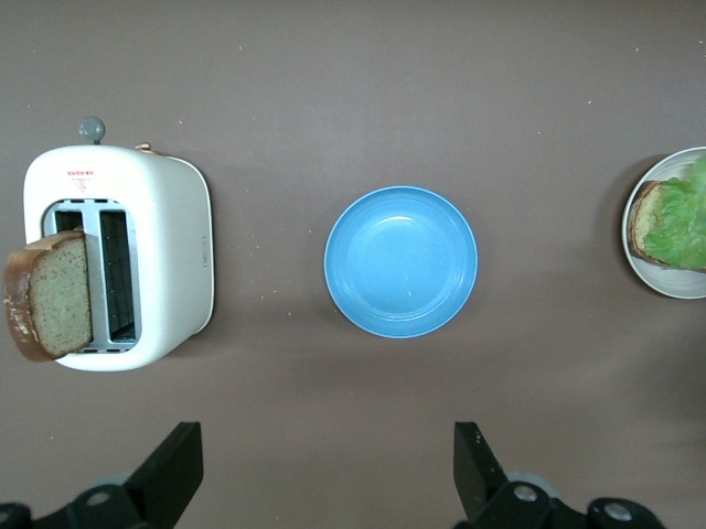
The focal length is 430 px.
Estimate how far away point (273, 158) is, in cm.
55.3
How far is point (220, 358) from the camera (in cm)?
59.0
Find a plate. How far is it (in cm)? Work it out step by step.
Position in the image: (400, 258)
Endpoints: (324, 262), (477, 262)
Span in the image = 477 - 324 = 153 px
Real span ≈ 19.8 cm
Distance from the camera = focal length × real span / span in the image = 430 × 19.8 / 153 = 55.6 cm
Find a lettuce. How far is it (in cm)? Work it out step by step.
Position in the image: (675, 241)
Endpoints: (675, 177), (675, 267)
Span in the image = 267 - 177 = 90 px
Real span ≈ 11.6 cm
Distance from the camera = focal length × real span / span in the image = 430 × 11.6 / 90 = 55.4 cm
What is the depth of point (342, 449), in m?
0.612
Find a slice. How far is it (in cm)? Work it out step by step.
Position in the image: (45, 280)
Endpoints: (42, 238), (51, 359)
Span in the image = √((51 - 42)² + (359 - 238)²) = 121 px
Real span ≈ 10.4 cm
Distance from the camera = focal length × real span / span in the image = 430 × 10.4 / 121 = 37.0 cm
